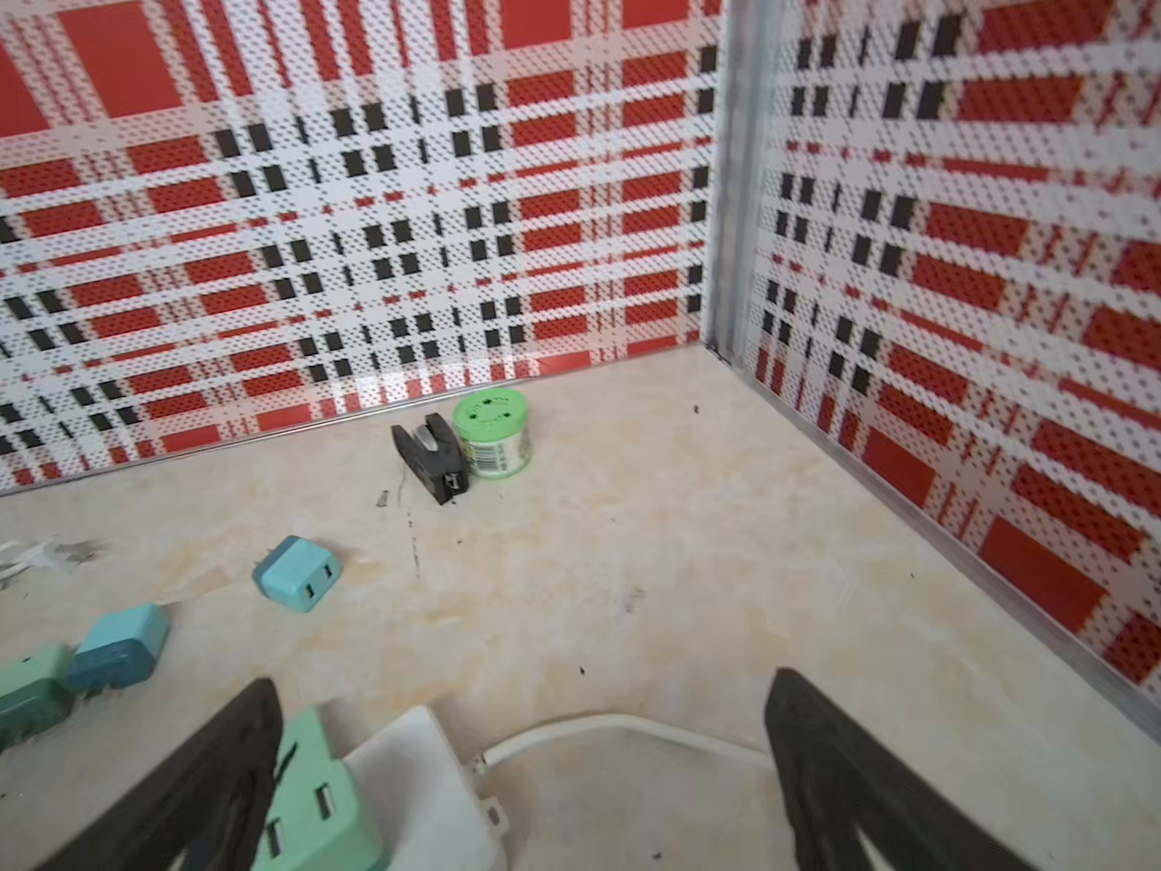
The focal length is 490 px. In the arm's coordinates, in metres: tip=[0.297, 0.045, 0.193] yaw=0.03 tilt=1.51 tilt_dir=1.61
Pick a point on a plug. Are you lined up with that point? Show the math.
Plug: pixel (321, 837)
Where the gripper would land if lowered straight down: below the image
Gap right in the image ≈ -0.087 m
Gap up in the image ≈ 0.028 m
Image right, in the arm's axes = (cos(yaw), sin(yaw)) = (cos(0.03), sin(0.03)) = (1.000, 0.030)
Image up, in the arm's axes = (-sin(yaw), cos(yaw)) = (-0.030, 1.000)
Move = gap right × image right + gap up × image up = -0.087 × (1.000, 0.030) + 0.028 × (-0.030, 1.000) = (-0.088, 0.025) m
New position = tip + move = (0.297, 0.045) + (-0.088, 0.025) = (0.209, 0.070) m
Length of the move = √((-0.088)² + 0.025²) = 0.091 m
Lined up (within 0.02 m)? 0.091 ≥ 0.02, so no
